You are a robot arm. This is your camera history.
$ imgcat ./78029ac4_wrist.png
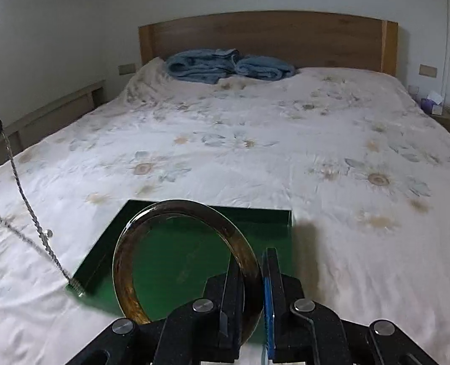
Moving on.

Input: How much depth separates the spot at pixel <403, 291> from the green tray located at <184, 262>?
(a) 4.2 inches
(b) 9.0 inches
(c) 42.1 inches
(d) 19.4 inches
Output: a
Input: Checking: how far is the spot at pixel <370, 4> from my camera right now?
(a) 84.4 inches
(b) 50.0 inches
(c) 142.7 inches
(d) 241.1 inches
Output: b
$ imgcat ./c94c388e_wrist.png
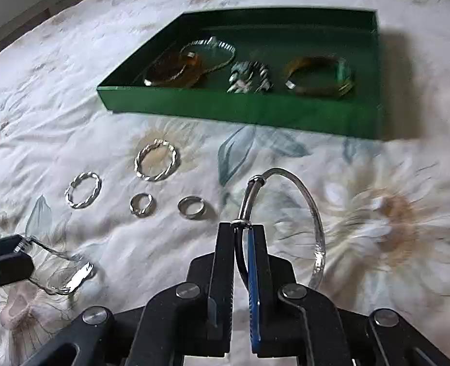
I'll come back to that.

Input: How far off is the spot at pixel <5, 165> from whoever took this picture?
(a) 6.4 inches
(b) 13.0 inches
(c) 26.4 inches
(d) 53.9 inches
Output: b
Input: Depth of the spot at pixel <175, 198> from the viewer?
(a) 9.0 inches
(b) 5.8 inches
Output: a
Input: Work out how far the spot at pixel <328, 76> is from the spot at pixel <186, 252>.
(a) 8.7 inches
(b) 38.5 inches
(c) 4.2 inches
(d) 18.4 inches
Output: a
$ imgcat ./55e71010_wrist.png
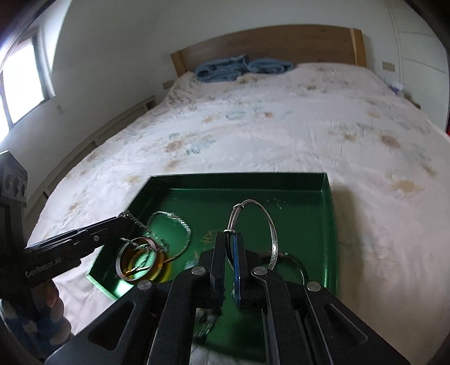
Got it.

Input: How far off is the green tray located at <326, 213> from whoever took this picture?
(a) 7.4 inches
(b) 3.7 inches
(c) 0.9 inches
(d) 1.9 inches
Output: a
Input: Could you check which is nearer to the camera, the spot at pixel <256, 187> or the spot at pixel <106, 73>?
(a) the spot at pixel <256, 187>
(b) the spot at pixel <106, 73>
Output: a
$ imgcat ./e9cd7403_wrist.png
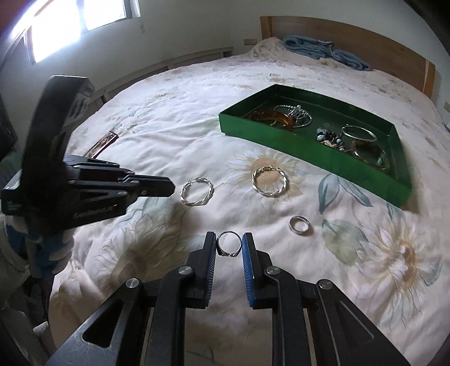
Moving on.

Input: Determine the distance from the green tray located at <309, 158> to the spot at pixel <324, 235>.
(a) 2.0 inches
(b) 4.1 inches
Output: b
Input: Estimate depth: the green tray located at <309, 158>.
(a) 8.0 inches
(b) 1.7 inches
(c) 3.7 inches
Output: a
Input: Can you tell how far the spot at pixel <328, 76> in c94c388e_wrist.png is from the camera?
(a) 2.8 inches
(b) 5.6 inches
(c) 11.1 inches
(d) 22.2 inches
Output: c
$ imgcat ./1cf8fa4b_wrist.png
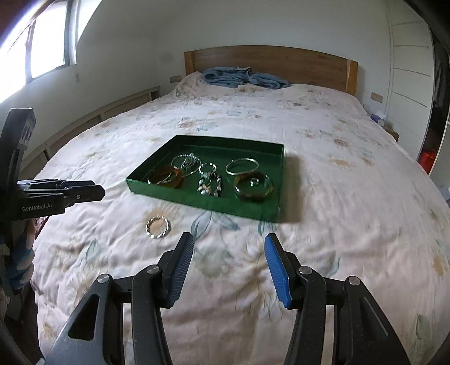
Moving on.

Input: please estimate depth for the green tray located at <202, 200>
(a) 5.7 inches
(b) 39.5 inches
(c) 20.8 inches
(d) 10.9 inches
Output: d
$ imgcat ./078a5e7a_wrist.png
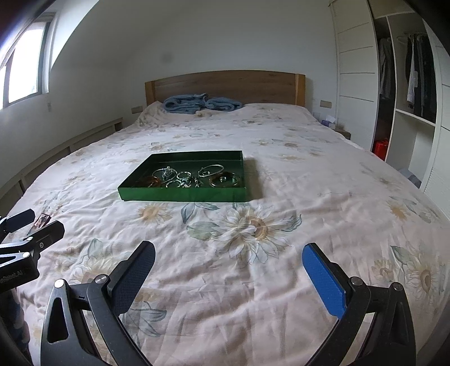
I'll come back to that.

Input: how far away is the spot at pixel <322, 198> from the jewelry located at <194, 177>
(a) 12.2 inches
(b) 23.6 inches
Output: a
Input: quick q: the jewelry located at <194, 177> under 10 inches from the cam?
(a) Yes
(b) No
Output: b
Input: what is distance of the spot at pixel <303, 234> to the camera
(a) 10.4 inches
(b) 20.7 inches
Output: a
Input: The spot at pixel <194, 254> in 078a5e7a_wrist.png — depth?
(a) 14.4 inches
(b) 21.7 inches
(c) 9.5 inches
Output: c
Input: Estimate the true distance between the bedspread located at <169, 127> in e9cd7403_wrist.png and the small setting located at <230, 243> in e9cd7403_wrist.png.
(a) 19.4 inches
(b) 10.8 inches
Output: b
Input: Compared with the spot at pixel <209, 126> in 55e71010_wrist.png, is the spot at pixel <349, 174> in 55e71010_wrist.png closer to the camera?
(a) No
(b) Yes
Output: b
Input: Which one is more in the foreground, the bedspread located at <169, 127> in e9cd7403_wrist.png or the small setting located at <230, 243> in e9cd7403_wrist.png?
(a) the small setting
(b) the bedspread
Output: a
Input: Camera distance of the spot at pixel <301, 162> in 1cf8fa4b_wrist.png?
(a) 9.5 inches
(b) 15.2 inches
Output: b
